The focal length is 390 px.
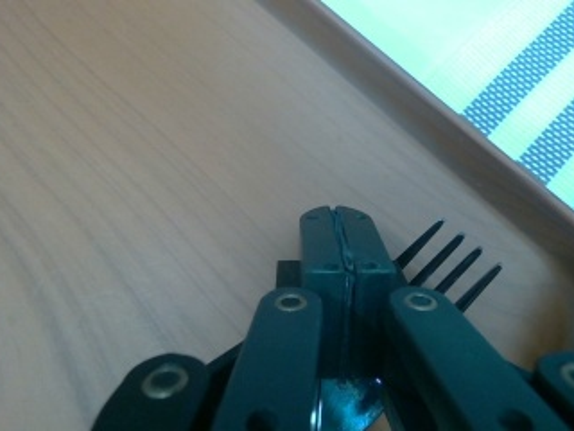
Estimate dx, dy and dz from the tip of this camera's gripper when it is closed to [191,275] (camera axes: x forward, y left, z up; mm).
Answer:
(2, 40, -9)

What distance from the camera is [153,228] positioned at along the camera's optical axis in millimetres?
118

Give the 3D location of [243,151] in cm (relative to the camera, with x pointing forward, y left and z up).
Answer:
(12.2, 1.4, 2.0)

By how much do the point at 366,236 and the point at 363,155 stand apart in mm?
41

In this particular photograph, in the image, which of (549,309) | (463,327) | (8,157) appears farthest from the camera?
(8,157)

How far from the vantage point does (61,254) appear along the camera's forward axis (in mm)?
118

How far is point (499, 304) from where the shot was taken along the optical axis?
0.107 meters

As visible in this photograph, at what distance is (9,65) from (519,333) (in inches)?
7.16

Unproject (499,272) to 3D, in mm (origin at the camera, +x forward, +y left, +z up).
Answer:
(109, -61, -16)

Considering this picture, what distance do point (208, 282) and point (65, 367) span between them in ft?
0.150

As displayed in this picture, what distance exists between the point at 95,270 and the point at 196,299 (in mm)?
32

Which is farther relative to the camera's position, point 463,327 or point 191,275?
point 191,275

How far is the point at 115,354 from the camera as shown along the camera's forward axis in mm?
110

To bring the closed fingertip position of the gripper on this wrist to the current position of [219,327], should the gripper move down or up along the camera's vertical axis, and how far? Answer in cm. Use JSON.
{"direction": "down", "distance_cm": 2.3}

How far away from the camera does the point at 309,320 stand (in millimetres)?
66

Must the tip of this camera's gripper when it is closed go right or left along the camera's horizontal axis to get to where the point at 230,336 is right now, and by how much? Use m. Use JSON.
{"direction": "left", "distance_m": 0.028}

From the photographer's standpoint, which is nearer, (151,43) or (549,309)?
(549,309)

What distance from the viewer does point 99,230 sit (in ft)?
0.390

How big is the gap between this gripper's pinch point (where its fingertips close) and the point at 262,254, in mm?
20

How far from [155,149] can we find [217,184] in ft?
0.078

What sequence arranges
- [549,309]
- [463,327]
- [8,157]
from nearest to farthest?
[463,327] → [549,309] → [8,157]

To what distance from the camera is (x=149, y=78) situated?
130 mm

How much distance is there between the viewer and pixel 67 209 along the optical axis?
0.121 meters

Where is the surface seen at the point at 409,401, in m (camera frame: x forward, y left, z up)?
(0.066, -0.021, -0.032)

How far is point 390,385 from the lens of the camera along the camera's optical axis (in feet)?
0.239

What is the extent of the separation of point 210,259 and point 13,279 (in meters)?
0.059

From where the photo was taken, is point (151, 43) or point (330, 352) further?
point (151, 43)
